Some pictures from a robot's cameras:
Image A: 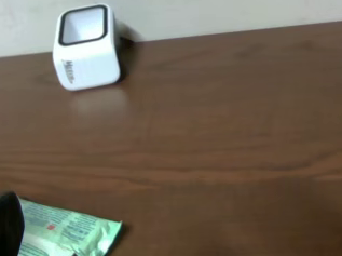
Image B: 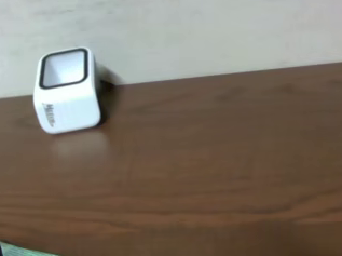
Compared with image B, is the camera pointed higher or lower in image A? lower
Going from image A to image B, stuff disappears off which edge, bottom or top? bottom
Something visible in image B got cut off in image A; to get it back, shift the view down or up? up
